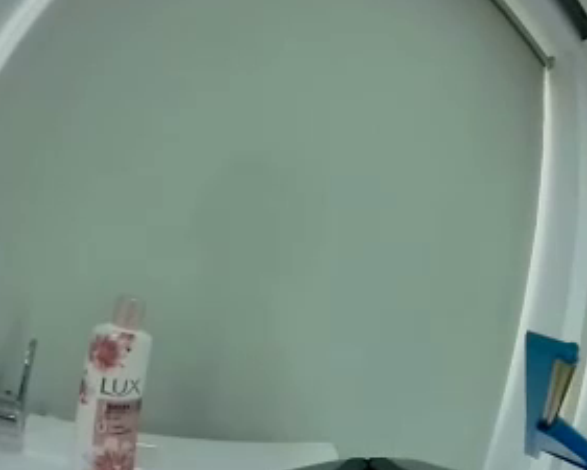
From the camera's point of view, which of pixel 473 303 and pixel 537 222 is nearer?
pixel 473 303

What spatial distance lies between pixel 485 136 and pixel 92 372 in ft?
3.647

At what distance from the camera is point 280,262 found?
59.0cm

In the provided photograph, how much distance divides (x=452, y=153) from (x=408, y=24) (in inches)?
15.82

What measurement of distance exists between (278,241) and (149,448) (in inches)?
15.48

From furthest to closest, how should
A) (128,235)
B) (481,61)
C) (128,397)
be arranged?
1. (481,61)
2. (128,235)
3. (128,397)

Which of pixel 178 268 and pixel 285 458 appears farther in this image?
pixel 178 268

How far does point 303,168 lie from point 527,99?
1098mm

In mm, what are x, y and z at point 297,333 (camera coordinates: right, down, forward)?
(4, 184, 581)

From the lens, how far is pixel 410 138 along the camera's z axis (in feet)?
2.489

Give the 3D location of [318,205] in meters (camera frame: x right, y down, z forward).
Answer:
(0.049, -0.059, 0.637)

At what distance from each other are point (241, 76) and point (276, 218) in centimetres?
28.6

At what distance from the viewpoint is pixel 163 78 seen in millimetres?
559

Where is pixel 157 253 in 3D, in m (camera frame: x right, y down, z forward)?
(-0.221, 0.025, 0.515)

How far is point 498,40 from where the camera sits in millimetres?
1035

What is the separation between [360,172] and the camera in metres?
0.686

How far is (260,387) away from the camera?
0.536 metres

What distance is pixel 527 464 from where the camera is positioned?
2.081 ft

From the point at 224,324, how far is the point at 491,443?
0.957 meters

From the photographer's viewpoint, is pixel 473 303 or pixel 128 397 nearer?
pixel 128 397

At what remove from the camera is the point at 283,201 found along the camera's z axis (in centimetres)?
61.0

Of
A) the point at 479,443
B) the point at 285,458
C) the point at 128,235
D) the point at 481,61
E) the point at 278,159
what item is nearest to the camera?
the point at 285,458

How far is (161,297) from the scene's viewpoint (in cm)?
50.5
